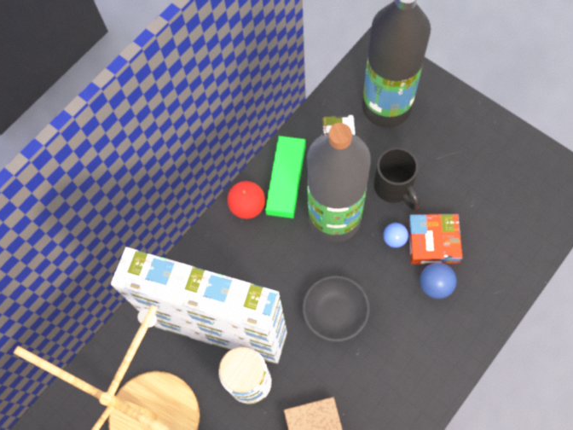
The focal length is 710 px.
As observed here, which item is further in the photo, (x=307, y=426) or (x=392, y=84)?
(x=392, y=84)

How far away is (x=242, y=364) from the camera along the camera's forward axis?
3.218 ft

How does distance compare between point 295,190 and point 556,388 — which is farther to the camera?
point 556,388

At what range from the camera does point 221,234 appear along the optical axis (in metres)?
1.200

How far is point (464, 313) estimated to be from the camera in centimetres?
113.5

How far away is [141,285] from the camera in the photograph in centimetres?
89.6

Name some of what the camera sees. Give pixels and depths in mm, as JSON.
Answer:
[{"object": "ball", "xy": [437, 281], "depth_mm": 1099}, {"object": "bottle", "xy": [337, 183], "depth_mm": 962}, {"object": "mug", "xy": [397, 171], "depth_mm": 1222}]

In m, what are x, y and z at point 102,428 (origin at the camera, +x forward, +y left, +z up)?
(1.097, 0.282, -0.327)

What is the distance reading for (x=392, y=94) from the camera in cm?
114.9

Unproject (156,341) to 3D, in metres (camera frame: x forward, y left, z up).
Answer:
(1.140, 0.207, -0.202)

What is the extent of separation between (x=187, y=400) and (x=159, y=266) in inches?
11.38

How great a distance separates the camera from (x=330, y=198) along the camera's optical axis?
1006 millimetres

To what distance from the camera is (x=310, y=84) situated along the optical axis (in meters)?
2.356

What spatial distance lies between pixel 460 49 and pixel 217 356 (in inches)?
64.00

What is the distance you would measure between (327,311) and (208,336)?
0.650 feet

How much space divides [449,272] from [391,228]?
0.117 meters

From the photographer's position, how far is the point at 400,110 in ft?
3.953
